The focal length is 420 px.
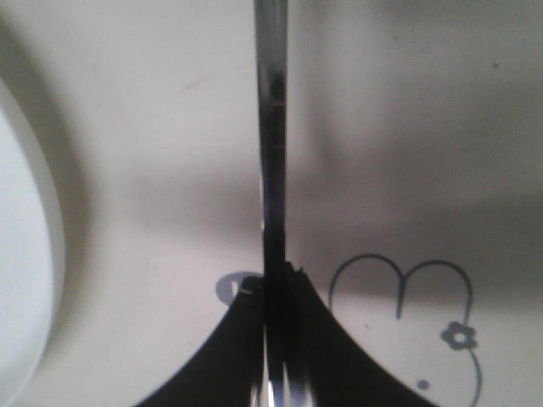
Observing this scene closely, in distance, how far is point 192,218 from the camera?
152 mm

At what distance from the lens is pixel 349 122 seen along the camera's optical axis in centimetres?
13.5

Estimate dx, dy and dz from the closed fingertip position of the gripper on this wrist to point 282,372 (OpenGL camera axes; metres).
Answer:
(0.001, -0.020, -0.005)

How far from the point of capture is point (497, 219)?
136mm

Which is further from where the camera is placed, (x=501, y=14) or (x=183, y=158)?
(x=183, y=158)

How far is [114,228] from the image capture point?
15.7 cm

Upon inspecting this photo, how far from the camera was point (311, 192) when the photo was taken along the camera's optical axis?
0.469 ft

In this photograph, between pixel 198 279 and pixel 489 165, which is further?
pixel 198 279

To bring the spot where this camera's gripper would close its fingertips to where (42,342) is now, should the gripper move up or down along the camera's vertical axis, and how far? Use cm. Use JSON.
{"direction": "down", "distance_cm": 2.5}

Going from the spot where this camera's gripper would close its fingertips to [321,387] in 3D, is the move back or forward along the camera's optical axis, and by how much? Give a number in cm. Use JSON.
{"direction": "back", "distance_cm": 5.2}

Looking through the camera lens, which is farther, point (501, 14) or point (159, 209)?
point (159, 209)

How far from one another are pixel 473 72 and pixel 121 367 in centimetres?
17.0

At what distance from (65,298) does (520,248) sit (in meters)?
0.17

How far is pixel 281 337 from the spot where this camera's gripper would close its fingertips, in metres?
0.008

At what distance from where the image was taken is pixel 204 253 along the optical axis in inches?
6.10

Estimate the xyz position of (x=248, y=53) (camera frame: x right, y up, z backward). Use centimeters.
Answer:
(-0.7, 4.5, -13.4)

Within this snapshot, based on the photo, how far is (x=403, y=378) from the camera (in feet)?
0.51

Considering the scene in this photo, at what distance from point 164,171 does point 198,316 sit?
5.8 cm

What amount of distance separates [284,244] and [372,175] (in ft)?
0.14

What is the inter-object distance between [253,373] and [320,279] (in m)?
0.08

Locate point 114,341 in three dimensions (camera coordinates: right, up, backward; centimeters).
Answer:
(-6.2, -6.0, -17.1)

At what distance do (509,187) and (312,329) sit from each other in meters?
0.09

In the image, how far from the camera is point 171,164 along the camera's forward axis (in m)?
0.15

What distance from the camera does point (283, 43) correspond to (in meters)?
0.10

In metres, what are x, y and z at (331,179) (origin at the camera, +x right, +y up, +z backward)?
(0.021, 0.005, -0.141)
